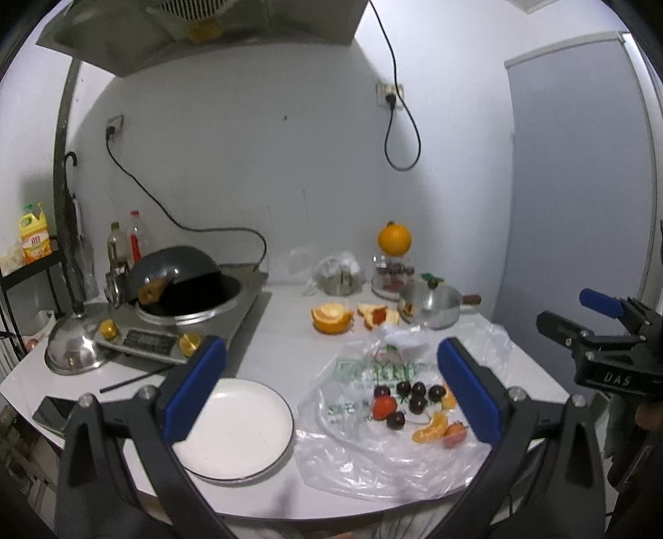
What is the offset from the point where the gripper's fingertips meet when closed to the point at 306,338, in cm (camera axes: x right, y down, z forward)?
(-5.0, 11.8, 40.2)

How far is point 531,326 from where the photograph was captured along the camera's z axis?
54.8 centimetres

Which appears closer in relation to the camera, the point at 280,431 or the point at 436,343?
the point at 280,431

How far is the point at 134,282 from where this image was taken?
47.4 centimetres

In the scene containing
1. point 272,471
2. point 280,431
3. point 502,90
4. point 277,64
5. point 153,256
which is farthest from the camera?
point 502,90

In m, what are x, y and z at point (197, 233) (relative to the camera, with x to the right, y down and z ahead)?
(-0.431, -0.111, 0.739)

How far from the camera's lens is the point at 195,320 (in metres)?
0.425

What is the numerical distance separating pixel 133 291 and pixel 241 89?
2.178ft

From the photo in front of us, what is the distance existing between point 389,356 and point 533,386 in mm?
306

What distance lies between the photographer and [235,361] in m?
0.442

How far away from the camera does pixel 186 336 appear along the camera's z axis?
349 mm

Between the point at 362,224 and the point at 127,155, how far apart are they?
883 millimetres

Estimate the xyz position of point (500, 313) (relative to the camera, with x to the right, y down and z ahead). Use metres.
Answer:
(0.561, 0.151, 0.690)

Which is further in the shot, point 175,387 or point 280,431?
point 280,431

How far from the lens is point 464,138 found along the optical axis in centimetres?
73.3

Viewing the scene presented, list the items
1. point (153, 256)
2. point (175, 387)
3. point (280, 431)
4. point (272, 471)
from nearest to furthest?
point (175, 387), point (272, 471), point (280, 431), point (153, 256)

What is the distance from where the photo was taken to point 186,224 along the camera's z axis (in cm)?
73.0

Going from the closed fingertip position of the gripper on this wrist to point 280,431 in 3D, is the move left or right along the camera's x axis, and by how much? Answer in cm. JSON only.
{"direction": "left", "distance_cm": 6.7}

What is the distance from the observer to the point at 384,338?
0.403m

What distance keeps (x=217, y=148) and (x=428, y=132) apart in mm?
685

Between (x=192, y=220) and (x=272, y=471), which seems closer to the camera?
(x=272, y=471)

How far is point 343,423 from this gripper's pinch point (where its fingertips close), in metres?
0.262

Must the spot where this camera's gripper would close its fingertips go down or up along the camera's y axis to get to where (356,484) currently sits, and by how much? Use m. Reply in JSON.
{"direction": "down", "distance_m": 0.219}

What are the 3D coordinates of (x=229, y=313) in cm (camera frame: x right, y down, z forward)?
(-19.7, 8.9, 46.5)

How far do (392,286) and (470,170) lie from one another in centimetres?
52.4

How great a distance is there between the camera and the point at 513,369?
385 mm

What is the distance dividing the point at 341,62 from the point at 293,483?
100.8cm
